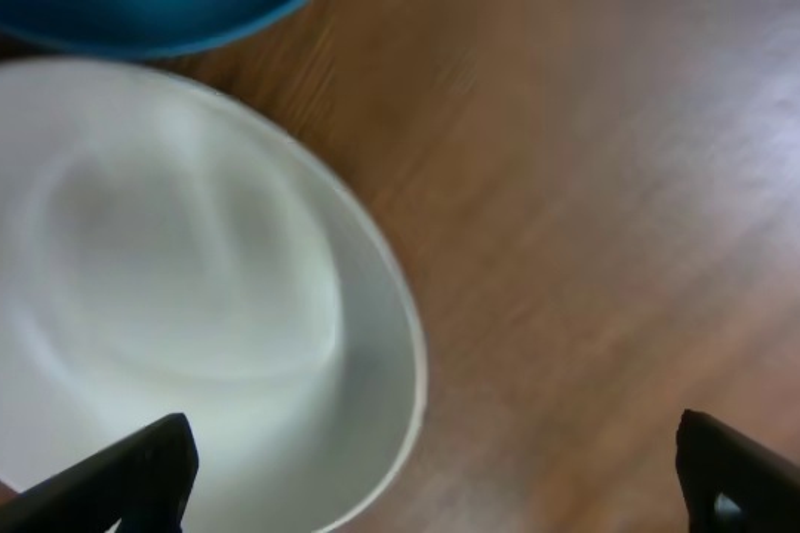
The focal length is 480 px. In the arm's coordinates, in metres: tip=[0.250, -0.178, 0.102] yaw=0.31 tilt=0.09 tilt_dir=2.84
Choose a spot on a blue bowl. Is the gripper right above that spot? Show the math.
Blue bowl: pixel (114, 28)
Where the gripper would land: (446, 251)
Offset right in the image ~ -0.101 m
Offset up in the image ~ 0.081 m
Image right, in the arm's axes = (cos(yaw), sin(yaw)) = (cos(0.31), sin(0.31)) = (0.952, 0.305)
Image up, in the arm's axes = (-sin(yaw), cos(yaw)) = (-0.305, 0.952)
Move = offset right * image right + offset up * image up = -0.101 * (0.952, 0.305) + 0.081 * (-0.305, 0.952) = (-0.121, 0.046) m
Target = tip + move = (0.250, -0.178) + (-0.121, 0.046) = (0.129, -0.132) m
Distance to move = sqrt((-0.121)**2 + 0.046**2) = 0.129 m
Lined up (within 0.02 m)? 0.129 >= 0.02, so no
